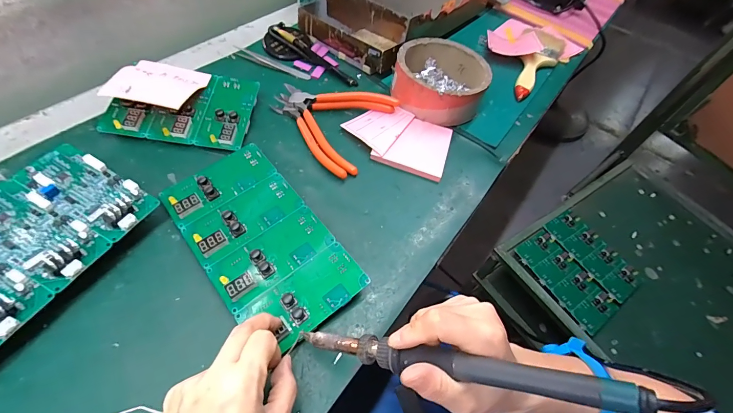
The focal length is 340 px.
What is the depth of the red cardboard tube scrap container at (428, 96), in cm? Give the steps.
Edges: (392, 81), (492, 80)
True size parallel to the image plane ≈ 13.3 cm
Apparent size = √((492 - 392)² + (81 - 80)²) = 100 px
Depth = focal length · true size / apparent size = 340 · 13.3 / 100 = 45.2 cm
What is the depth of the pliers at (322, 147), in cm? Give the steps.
Edges: (272, 108), (399, 102)
True size parallel to the image plane ≈ 15.6 cm
Apparent size = √((399 - 272)² + (108 - 102)²) = 127 px
Depth = focal length · true size / apparent size = 340 · 15.6 / 127 = 41.8 cm
